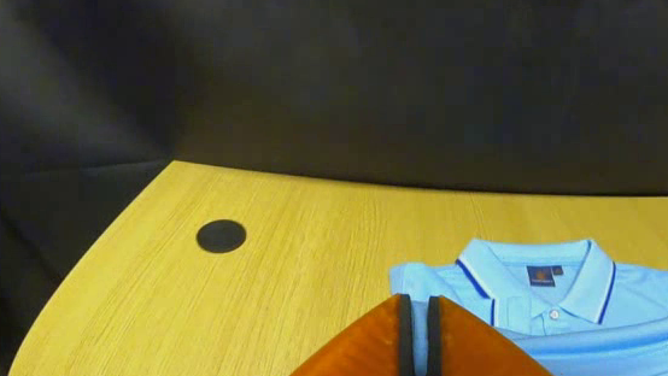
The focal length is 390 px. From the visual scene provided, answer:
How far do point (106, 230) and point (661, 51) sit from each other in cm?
65.0

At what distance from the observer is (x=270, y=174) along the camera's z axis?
47.3 cm

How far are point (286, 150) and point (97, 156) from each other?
0.921 ft

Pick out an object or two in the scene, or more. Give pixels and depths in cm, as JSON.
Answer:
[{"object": "dark-trimmed collar", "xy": [540, 276], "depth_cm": 31.1}, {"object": "desk", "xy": [233, 313], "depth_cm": 30.0}]

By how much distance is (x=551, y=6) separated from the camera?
11.04 inches

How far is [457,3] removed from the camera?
0.30 meters

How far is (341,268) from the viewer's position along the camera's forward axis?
1.159 ft

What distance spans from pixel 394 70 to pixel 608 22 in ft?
0.75

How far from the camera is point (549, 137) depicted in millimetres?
371

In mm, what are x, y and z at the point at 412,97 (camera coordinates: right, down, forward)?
(78, -103, 369)

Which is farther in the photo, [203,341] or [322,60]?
[322,60]

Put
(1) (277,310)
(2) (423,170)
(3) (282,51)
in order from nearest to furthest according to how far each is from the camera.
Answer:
(1) (277,310) → (3) (282,51) → (2) (423,170)

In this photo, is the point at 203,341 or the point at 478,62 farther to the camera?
the point at 478,62

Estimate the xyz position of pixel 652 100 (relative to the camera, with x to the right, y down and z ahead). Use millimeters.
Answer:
(356, -104, 315)

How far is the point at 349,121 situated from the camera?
1.306 feet

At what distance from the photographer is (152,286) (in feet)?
1.05

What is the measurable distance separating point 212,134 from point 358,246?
221 millimetres

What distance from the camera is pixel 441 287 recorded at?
1.039 feet
